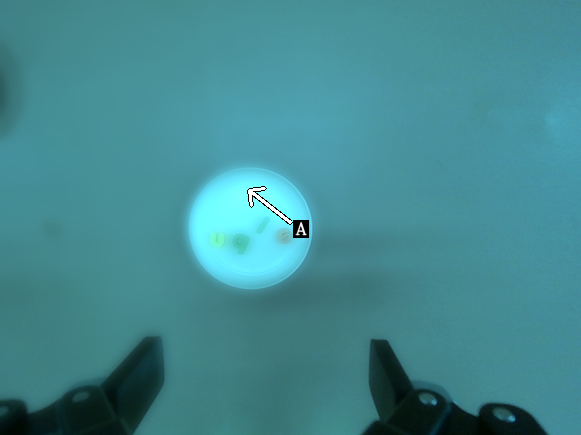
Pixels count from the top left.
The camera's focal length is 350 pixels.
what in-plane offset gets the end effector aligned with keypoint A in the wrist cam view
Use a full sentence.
The lateral and vertical move bringing the gripper in line with keypoint A is 5.7 cm left and 5.9 cm up.
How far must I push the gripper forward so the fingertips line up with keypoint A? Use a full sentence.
Keypoint A lies ahead of the gripper tips, along the gripper axis, by 42.4 cm.
